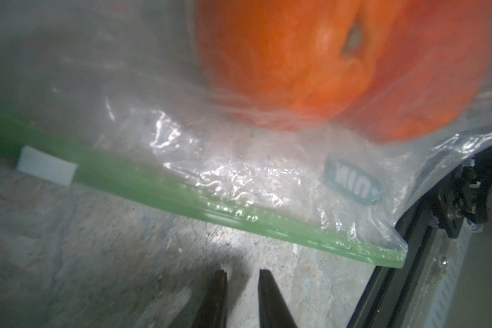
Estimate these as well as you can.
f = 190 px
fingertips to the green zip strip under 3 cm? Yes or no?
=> No
